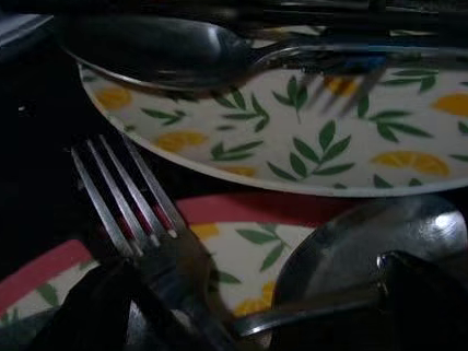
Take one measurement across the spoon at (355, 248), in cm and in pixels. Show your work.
Actual size ≈ 5.9 cm
Edges: (278, 276), (459, 212)
Size in the image = √((459 - 278)² + (276 - 212)²) = 192 px
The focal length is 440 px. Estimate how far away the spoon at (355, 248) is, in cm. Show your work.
Distance = focal length · actual size / size in the image = 440 · 5.9 / 192 = 13.5 cm
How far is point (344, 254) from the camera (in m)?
0.135
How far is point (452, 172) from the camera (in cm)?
11.8
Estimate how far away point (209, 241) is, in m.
0.146
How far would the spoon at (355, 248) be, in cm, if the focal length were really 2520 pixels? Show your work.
Distance = focal length · actual size / size in the image = 2520 · 5.9 / 192 = 77.4 cm
